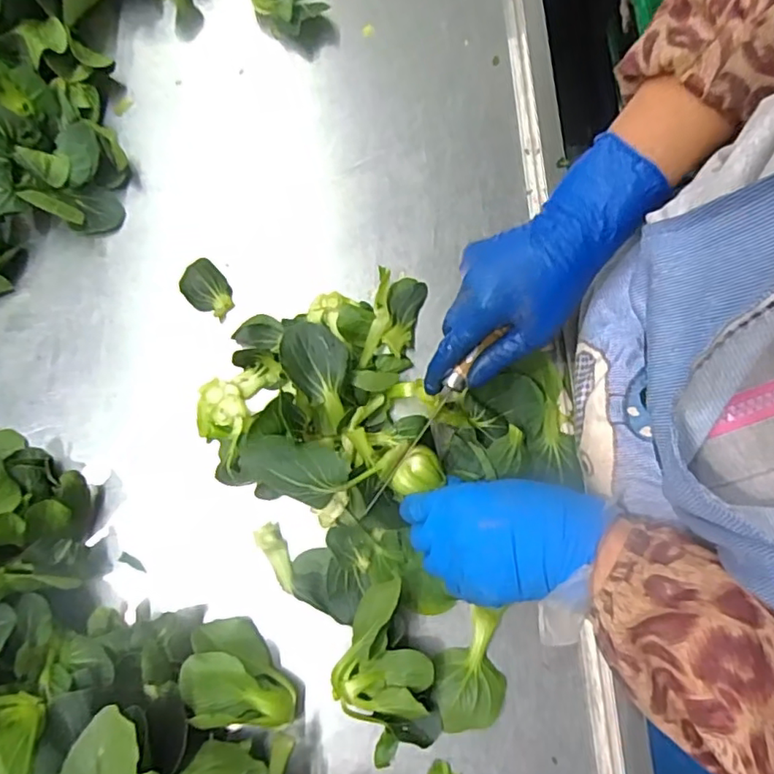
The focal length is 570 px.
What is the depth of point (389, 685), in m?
0.356
